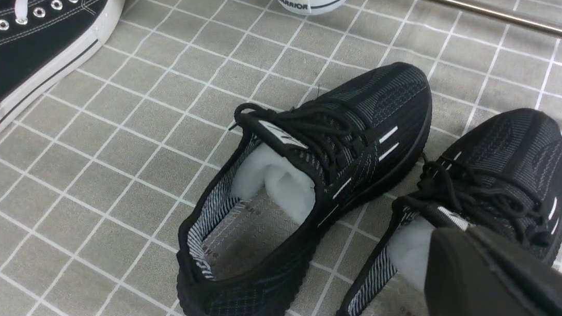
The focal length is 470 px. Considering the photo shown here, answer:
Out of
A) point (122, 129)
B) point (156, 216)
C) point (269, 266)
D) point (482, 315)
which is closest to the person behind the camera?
point (482, 315)

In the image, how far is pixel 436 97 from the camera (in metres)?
0.440

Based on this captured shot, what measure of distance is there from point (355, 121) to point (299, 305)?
14.2 centimetres

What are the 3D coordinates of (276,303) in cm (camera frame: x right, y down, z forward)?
(-0.3, 9.9, 32.1)

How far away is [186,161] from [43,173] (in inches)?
5.35

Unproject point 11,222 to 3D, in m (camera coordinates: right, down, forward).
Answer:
(-0.237, 0.057, 0.412)

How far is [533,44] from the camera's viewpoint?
0.461 meters

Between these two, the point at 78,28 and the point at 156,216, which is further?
the point at 78,28

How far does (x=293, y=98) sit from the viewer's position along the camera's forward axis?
454 mm

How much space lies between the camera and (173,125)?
45.2 centimetres

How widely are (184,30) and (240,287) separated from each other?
1.127 ft

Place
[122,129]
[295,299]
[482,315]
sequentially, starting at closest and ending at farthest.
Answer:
[482,315]
[295,299]
[122,129]

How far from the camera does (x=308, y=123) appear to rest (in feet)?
1.068

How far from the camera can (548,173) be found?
32.9 centimetres

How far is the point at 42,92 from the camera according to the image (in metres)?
0.490

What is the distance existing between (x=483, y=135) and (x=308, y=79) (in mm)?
178

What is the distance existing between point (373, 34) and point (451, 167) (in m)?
0.213

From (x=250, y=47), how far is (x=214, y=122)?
4.01 inches

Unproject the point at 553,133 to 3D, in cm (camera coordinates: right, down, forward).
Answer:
(20.3, -1.8, 35.2)

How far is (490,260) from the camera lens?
9.3 centimetres

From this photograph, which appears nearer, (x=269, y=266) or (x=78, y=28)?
(x=269, y=266)

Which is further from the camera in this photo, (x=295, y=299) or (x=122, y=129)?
(x=122, y=129)

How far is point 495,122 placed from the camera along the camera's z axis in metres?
0.366
